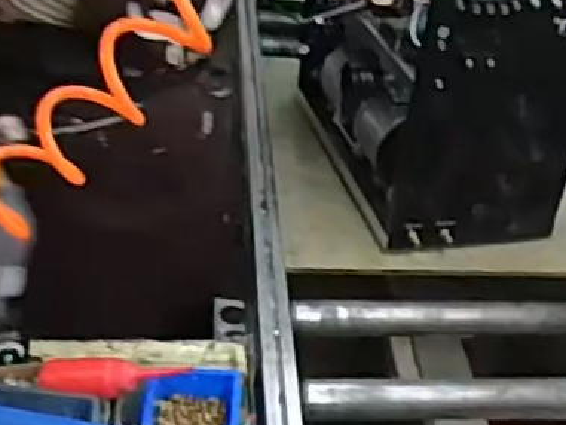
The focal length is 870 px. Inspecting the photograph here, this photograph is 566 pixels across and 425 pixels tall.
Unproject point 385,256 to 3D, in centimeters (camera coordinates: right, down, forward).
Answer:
(14.8, 6.3, 124.7)

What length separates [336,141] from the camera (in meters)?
1.430

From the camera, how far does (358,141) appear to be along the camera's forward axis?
1368 mm

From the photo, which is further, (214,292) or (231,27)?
(231,27)

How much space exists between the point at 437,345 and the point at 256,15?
87.6 centimetres

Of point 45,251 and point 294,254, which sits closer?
point 45,251

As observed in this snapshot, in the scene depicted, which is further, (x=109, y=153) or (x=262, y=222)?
(x=262, y=222)

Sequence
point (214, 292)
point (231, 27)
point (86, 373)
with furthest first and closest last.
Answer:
point (231, 27) → point (214, 292) → point (86, 373)

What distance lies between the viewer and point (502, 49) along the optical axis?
109.0cm

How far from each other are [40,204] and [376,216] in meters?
0.512

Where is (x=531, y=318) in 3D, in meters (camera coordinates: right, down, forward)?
(0.353, 0.151, 1.226)

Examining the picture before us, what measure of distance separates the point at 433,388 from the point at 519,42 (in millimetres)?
450

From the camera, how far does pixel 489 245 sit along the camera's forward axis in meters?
1.284

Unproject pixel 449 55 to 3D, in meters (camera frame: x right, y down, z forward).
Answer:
(0.209, -0.197, 1.083)

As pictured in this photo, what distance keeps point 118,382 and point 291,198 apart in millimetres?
529

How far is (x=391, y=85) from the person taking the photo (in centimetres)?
125.2

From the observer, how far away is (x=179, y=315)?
1.165m

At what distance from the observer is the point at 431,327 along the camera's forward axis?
121.6cm

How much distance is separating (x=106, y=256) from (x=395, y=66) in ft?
1.584

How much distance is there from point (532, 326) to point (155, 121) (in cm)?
60.1

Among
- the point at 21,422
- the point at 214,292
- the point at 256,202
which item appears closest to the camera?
the point at 21,422

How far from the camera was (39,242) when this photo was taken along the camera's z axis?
970 millimetres

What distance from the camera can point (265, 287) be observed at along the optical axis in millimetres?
1191
